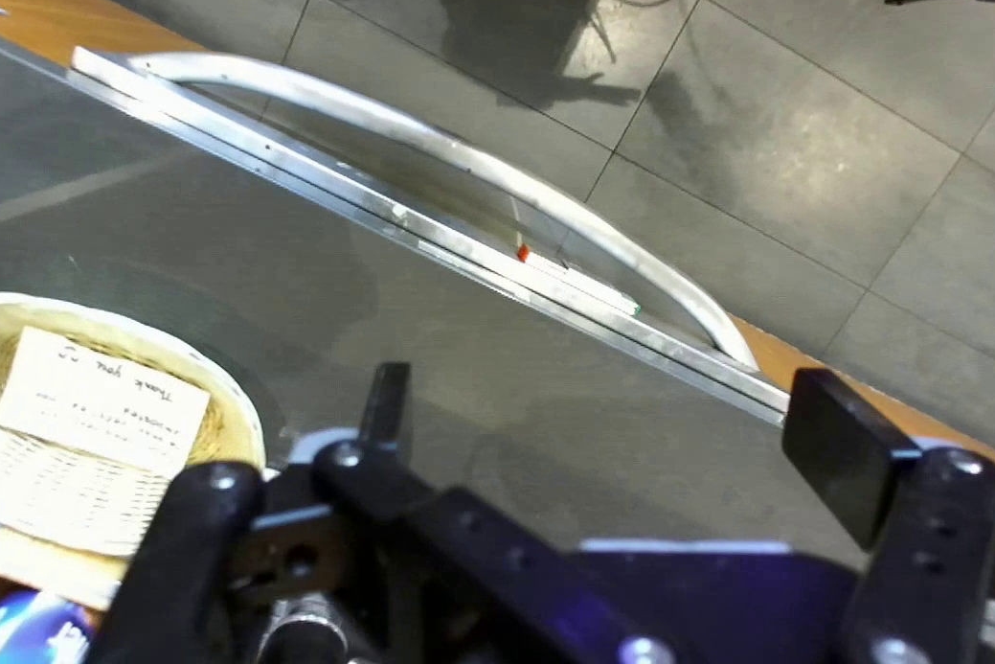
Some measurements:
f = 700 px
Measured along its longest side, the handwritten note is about 125 mm.
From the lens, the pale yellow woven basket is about 473 mm away.
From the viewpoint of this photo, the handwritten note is 477 mm away.
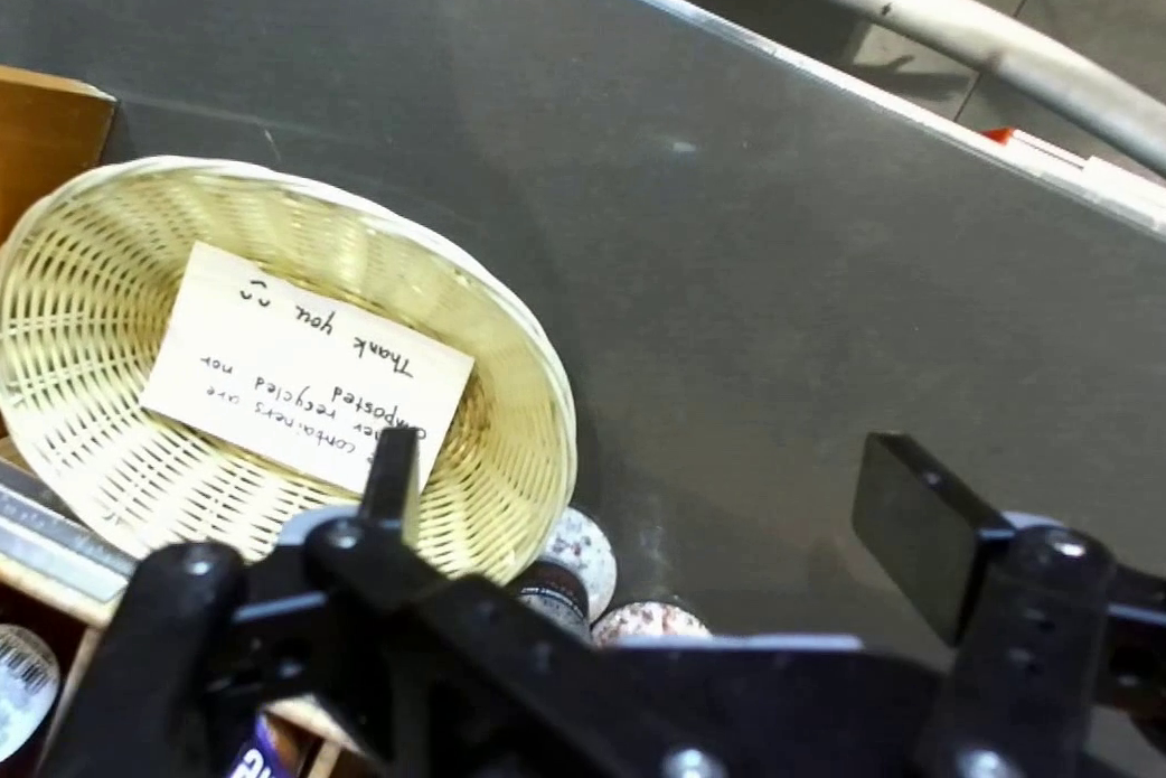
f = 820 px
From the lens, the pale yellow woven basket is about 336 mm away.
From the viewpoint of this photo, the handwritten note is 346 mm away.
